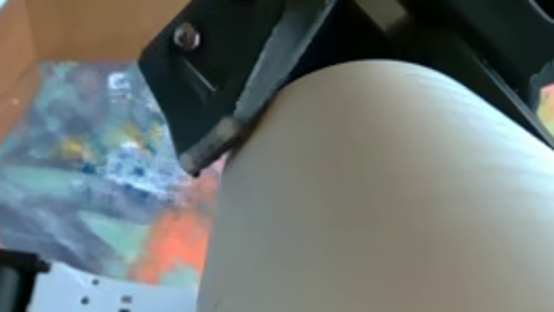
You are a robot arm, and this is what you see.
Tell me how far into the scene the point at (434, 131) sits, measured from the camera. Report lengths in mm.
103 millimeters.
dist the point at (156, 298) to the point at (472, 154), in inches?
16.8 inches.
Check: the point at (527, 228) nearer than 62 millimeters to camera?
Nope.
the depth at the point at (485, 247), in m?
0.076 meters.
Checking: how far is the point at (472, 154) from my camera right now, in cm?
9.6 centimeters.
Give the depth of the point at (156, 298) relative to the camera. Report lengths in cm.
49.3 centimeters.
